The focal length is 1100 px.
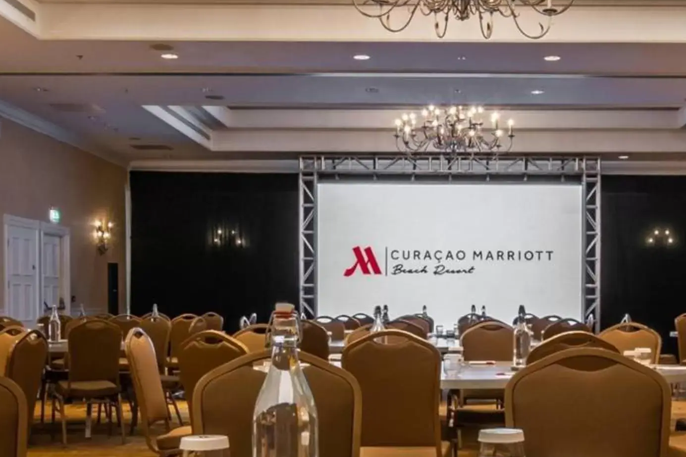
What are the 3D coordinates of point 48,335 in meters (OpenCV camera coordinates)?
(-2.43, 0.89, 9.31)

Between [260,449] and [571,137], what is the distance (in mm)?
15776

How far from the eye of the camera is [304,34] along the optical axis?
956 cm

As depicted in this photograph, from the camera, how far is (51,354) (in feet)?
28.4

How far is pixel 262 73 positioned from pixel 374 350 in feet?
23.5

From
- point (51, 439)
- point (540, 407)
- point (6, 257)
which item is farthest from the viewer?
point (6, 257)

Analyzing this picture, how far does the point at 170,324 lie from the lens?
9452 millimetres

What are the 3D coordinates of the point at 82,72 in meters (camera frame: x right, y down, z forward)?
(-2.56, -1.55, 11.12)

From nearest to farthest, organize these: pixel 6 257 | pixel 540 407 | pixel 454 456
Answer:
pixel 540 407 → pixel 454 456 → pixel 6 257

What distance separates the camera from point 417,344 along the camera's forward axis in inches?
165

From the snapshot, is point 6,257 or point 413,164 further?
point 413,164

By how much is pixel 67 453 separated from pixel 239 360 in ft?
17.1

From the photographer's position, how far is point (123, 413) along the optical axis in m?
9.96

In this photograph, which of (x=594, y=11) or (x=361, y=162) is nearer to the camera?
(x=594, y=11)

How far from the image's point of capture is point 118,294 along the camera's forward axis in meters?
17.9

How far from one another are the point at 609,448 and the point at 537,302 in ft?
47.8

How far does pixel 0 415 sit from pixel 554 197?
1544 centimetres

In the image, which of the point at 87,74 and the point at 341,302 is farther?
the point at 341,302

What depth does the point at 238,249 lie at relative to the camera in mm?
18368

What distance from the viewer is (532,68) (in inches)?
420

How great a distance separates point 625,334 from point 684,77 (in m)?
5.53

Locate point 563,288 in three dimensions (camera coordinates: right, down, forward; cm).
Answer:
(350, 95, 1723)

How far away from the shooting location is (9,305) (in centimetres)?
1348
